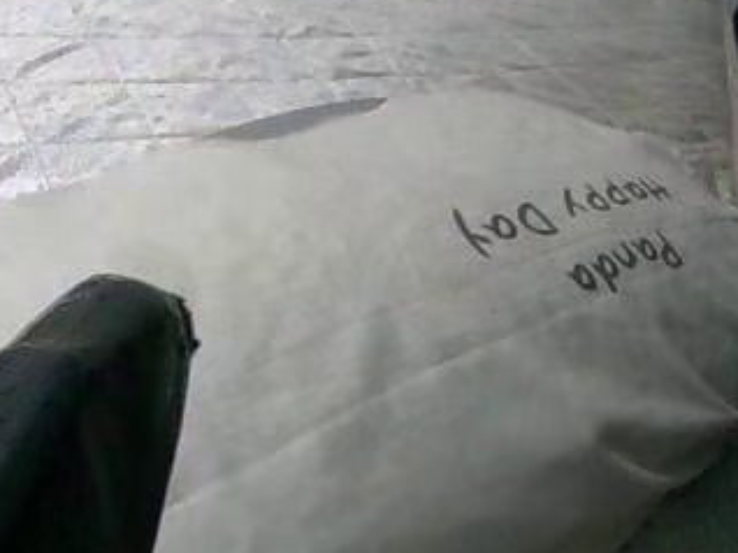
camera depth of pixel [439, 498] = 35 cm
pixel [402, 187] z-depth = 46 cm
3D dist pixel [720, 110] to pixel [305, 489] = 84 cm
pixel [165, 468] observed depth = 10 cm
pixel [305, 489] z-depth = 33 cm
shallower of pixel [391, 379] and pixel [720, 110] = pixel [391, 379]
